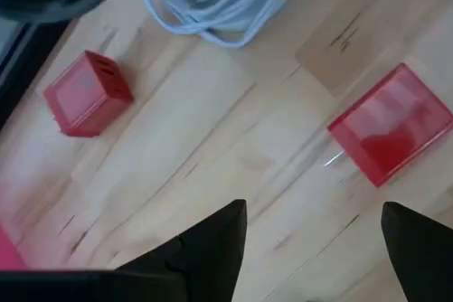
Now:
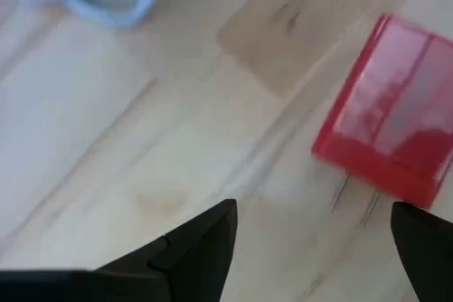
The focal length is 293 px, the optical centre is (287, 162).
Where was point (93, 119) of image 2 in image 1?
[216, 109]
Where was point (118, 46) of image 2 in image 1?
[232, 61]
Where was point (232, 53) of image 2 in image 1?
[305, 66]
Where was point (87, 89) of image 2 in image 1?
[212, 89]
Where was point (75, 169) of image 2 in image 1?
[205, 140]
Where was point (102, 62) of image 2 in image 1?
[222, 72]
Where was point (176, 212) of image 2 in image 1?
[265, 169]
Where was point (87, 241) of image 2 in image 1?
[211, 184]
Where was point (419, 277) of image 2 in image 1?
on the gripper
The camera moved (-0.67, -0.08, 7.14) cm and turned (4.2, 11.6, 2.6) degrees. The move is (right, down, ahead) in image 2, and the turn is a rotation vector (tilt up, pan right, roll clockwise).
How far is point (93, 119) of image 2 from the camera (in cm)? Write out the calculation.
In image 1: (216, 109)
Lens distortion: small
Without the rotation = (216, 109) rotated by (-4.2, -11.6, -2.6) degrees = (148, 133)
Shift in x = 148 − 93 = 55 px
Pixels from centre = 148 − 287 = -139 px
Depth = (focal length × move right − pixels from centre × move ahead) / shift = (293 × (-0.67) − (-139) × 7.14) / 55 = (-196.31 − (-992.46)) / 55 = 796.15 / 55 = 14.5 cm
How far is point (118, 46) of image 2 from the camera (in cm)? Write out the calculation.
In image 1: (232, 61)
Lens distortion: small
Without the rotation = (232, 61) rotated by (-4.2, -11.6, -2.6) degrees = (165, 83)
Shift in x = 165 − 118 = 47 px
Pixels from centre = 165 − 287 = -122 px
Depth = (focal length × move right − pixels from centre × move ahead) / shift = (293 × (-0.67) − (-122) × 7.14) / 47 = (-196.31 − (-871.08)) / 47 = 674.77 / 47 = 14.4 cm
